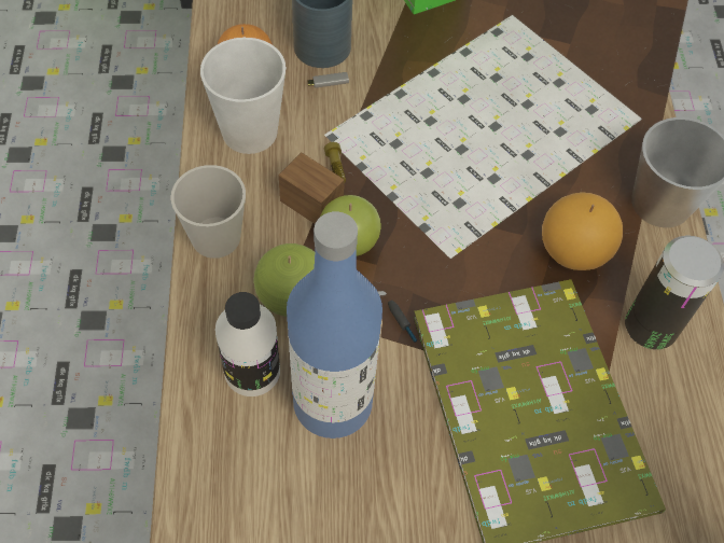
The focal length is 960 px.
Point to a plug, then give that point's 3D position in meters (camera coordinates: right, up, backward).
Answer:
(401, 318), at (0.039, -0.047, -0.953)

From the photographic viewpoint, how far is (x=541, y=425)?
897 millimetres

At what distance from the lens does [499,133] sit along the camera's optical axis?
3.571 feet

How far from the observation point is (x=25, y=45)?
2.208 m

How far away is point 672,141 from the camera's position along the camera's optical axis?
1.014m

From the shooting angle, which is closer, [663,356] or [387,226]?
[663,356]

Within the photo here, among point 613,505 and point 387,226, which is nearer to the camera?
point 613,505

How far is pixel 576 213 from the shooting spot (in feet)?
3.113

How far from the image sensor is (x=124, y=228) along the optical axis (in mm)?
1960

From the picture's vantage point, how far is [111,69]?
2179mm

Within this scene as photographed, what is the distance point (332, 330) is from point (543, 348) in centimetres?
29.3

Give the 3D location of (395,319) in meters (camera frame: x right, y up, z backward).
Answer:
(0.034, -0.048, -0.958)

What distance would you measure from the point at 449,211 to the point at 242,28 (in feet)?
1.014

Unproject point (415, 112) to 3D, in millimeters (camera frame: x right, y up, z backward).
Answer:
(61, 182, -1100)

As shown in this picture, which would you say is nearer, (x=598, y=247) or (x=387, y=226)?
(x=598, y=247)

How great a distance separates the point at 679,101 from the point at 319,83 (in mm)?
1324

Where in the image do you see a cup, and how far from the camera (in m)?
[208,206], 1.000 m

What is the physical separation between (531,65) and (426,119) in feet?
0.503

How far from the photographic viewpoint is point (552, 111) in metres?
1.107
